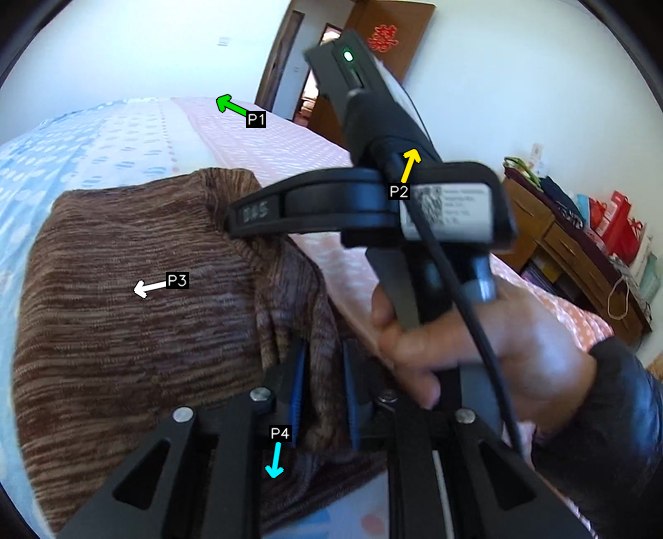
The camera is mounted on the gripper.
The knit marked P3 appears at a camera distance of 11.0 cm.
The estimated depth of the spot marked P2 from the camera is 7.4 cm.
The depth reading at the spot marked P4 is 7.6 cm.
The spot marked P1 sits 79.9 cm from the camera.
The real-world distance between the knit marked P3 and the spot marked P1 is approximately 108.8 cm.
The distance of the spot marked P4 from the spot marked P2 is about 13.0 cm.
